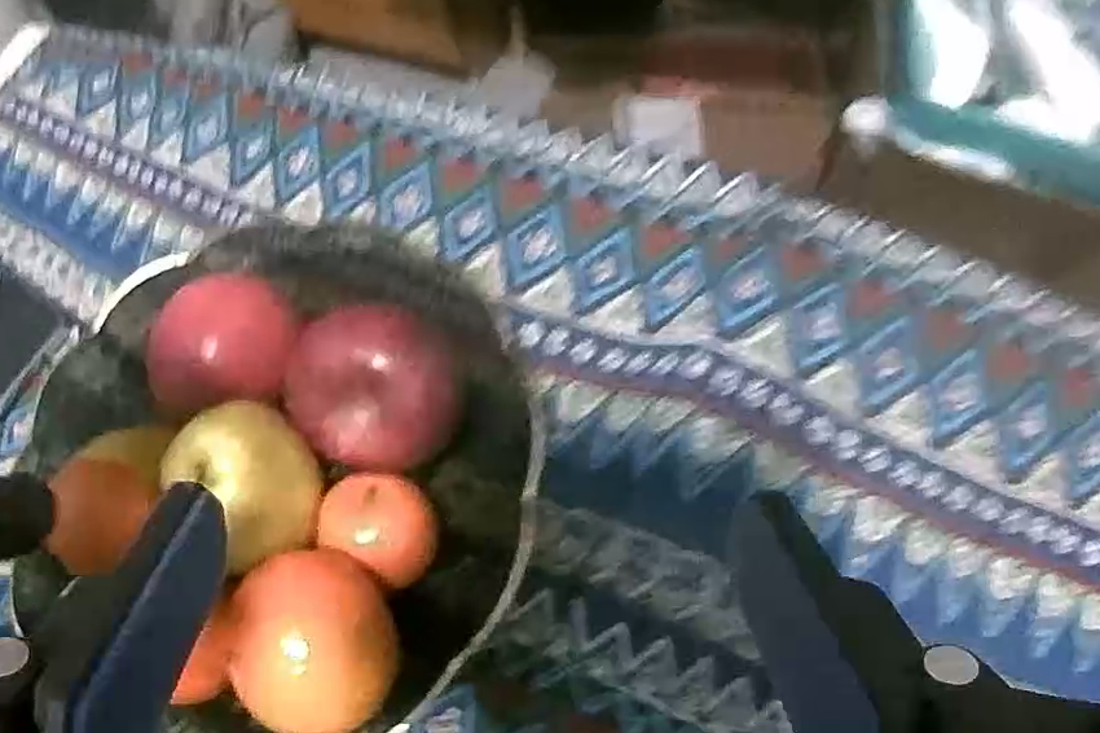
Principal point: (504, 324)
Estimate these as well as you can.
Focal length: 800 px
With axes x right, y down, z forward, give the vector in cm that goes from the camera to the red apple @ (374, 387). -3.7, 3.5, 29.7
